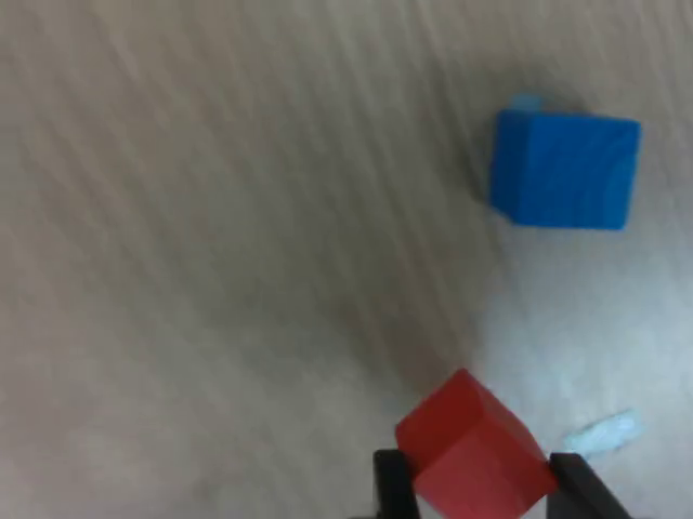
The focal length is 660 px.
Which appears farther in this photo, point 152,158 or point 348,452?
point 348,452

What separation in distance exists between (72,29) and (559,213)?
0.402 feet

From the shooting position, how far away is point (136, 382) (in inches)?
7.44

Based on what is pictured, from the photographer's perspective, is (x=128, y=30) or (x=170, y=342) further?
(x=170, y=342)

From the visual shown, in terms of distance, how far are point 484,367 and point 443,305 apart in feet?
0.075

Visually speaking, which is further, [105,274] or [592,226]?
[105,274]

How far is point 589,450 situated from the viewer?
0.199 metres

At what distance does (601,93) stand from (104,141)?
12.6 centimetres

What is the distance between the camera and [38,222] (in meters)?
0.174

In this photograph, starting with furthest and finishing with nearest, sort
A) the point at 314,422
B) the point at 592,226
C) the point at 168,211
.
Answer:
the point at 314,422
the point at 168,211
the point at 592,226

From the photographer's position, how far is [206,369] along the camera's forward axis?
18.8 cm

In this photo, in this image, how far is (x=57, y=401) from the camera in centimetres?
19.0

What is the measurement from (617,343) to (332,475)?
91 millimetres

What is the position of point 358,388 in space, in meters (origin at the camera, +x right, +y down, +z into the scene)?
(0.004, 0.037, 0.191)

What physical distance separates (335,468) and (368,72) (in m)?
0.115

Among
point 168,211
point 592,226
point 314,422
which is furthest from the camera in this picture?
point 314,422

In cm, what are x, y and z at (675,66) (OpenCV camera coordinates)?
(8.2, -4.9, 16.7)

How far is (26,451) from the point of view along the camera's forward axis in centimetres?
19.5

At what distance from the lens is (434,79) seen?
166 millimetres

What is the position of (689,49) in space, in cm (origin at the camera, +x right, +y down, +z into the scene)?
(8.5, -5.3, 16.5)

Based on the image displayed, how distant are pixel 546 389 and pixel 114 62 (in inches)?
5.75

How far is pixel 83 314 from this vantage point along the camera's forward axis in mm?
182

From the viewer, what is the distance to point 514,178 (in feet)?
0.501
